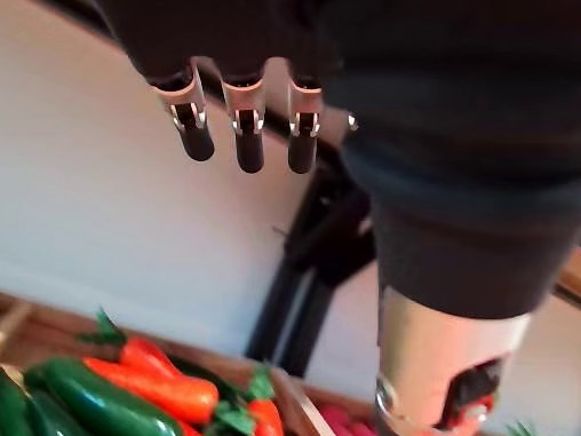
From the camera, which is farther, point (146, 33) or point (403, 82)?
point (146, 33)

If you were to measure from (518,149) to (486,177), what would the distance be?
0.012 meters

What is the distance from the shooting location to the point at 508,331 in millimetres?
70

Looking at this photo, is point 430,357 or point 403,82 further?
point 430,357

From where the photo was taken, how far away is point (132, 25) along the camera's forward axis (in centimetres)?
7.7

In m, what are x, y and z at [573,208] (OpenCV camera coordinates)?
(0.043, -0.001, 0.054)

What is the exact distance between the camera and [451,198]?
6.2 cm

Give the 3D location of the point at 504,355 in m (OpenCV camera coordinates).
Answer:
(0.047, 0.030, 0.074)

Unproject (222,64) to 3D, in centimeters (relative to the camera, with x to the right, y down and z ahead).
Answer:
(-1.5, -3.4, 8.2)

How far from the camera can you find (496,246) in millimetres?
63

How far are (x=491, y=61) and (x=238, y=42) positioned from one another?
50 mm

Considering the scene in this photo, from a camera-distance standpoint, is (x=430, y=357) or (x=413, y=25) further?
(x=430, y=357)

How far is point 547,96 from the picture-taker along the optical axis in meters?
0.045

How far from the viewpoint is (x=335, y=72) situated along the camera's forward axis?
63 millimetres

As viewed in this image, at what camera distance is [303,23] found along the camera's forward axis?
64mm

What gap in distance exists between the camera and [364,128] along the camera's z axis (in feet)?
0.231

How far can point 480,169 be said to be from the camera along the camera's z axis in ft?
0.204
